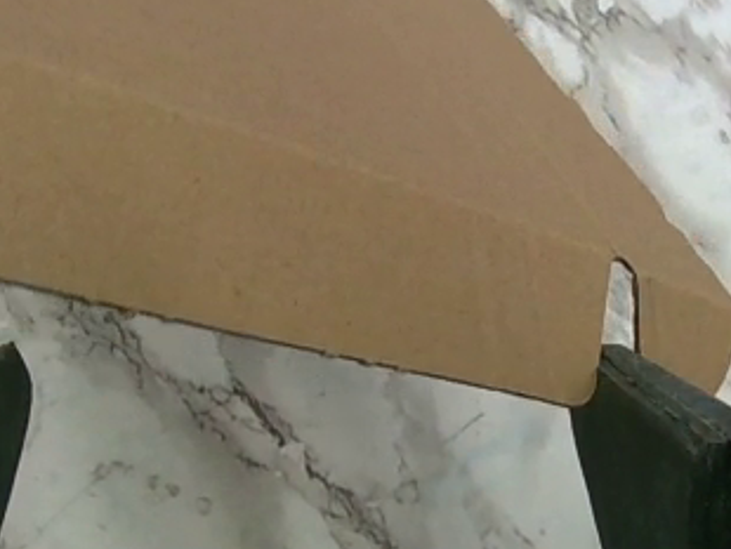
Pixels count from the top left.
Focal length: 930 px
camera range to point x=286, y=199 ... 11.0 centimeters.
range to point x=626, y=422 ... 12.8 centimeters.
point x=522, y=225 range from camera ... 13.1 centimeters.
